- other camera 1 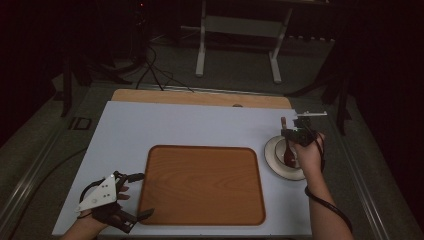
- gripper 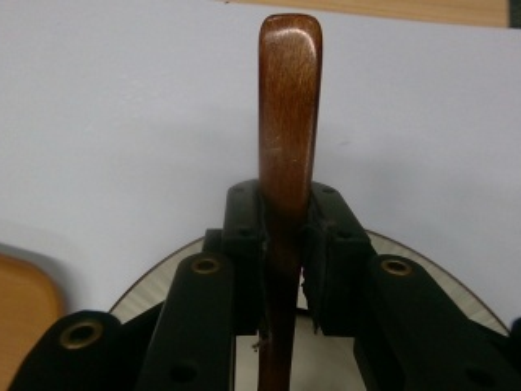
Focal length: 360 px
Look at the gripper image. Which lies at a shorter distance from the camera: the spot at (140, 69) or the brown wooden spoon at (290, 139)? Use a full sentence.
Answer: Measured from the camera, the closer of the spot at (140, 69) and the brown wooden spoon at (290, 139) is the brown wooden spoon at (290, 139).
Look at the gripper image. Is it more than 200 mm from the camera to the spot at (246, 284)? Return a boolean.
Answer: False
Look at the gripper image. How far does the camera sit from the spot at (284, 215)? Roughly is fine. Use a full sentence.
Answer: The distance from the camera to the spot at (284, 215) is 88 mm.
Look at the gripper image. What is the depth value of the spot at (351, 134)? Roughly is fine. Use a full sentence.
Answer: The spot at (351, 134) sits 210 mm from the camera.
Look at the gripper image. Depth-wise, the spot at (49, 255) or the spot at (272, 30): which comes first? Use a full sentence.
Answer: Between the spot at (49, 255) and the spot at (272, 30), the one more in the foreground is the spot at (272, 30).
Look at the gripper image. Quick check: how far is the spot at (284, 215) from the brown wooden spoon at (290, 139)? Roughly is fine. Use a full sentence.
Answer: The 3D distance between the spot at (284, 215) and the brown wooden spoon at (290, 139) comes to 20 mm.
